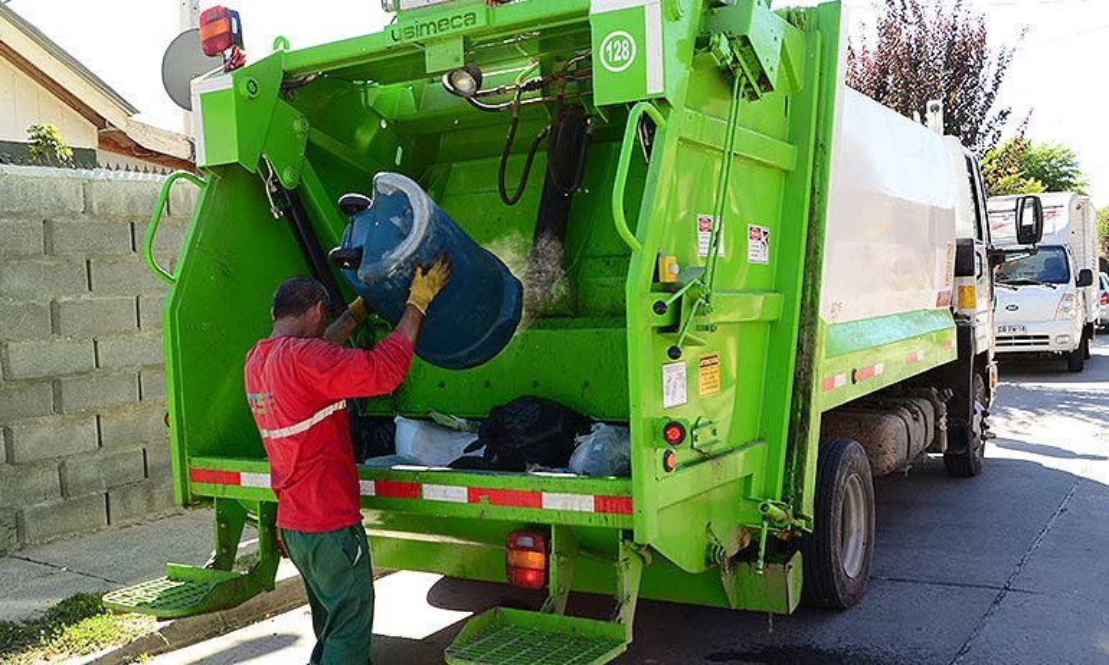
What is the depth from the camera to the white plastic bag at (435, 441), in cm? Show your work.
Opposite edges: (395, 419), (475, 439)
Physical size across the view ≈ 34.6 cm
Size in pixels = √((475 - 395)² + (439 - 419)²) = 82 px
Focal length ≈ 1070 px
Distance from the camera = focal length · physical size / size in pixels = 1070 · 34.6 / 82 = 451.5 cm
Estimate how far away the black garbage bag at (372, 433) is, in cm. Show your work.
Opposite edges: (357, 408), (357, 462)
Physical size across the view ≈ 23.5 cm
Size in pixels = 462 - 408 = 54 px
Distance from the camera = focal length · physical size / size in pixels = 1070 · 23.5 / 54 = 465.6 cm
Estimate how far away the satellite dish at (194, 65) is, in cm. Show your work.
Opposite edges: (199, 32), (163, 87)
Physical size across the view ≈ 30.0 cm
Size in pixels = √((199 - 163)² + (87 - 32)²) = 66 px
Distance from the camera = focal length · physical size / size in pixels = 1070 · 30.0 / 66 = 486.4 cm
